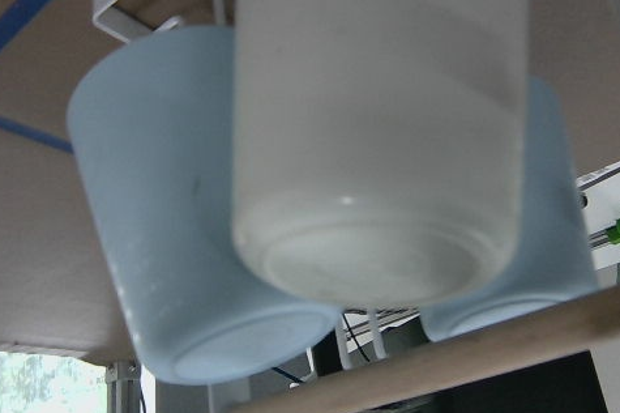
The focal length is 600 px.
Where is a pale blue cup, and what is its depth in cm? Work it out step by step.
Location: (149, 118)
Edges: (127, 45), (254, 372)
Size in pixels = √((254 − 127)² + (372 − 45)²) = 351 px
Physical size ≈ 9.6 cm
Depth = focal length × physical size / size in pixels = 600 × 9.6 / 351 = 16.4 cm
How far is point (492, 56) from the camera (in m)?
0.12
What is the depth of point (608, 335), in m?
0.15
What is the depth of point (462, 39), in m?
0.12
